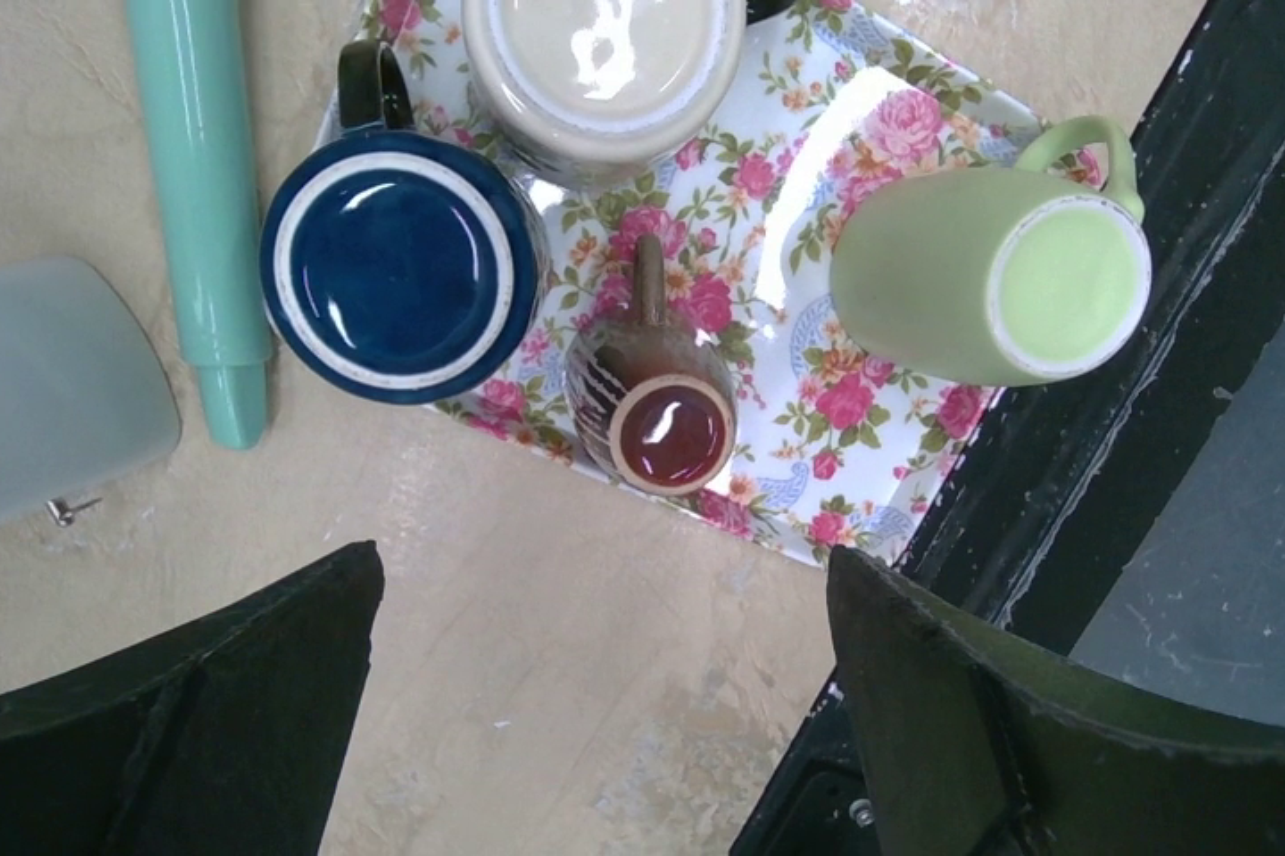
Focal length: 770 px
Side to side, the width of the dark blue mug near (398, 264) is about 8.0 cm.
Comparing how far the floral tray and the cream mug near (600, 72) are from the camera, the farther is the floral tray.
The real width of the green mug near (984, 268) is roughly 11.2 cm.
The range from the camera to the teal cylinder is 26.7 cm.
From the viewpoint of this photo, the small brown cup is 24.5 cm away.
